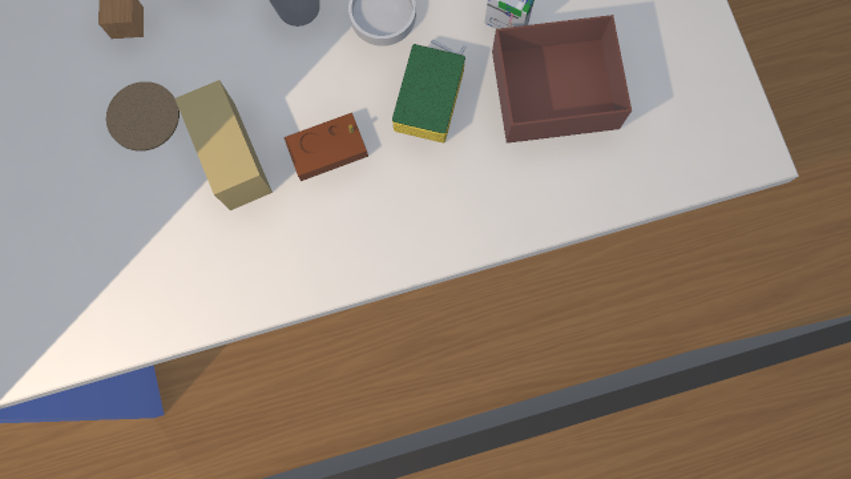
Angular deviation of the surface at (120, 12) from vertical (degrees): 90 degrees
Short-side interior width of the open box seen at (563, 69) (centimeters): 11.4 cm
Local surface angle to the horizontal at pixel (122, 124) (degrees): 0 degrees
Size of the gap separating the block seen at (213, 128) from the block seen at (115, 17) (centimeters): 13.0 cm
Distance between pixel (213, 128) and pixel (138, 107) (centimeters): 14.0 cm
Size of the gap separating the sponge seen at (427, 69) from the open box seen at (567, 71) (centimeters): 3.8 cm
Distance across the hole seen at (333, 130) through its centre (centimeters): 1.2 cm
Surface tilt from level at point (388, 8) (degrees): 0 degrees
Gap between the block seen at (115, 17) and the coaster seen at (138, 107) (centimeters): 6.1 cm
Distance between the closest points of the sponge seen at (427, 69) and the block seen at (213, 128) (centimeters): 16.2 cm
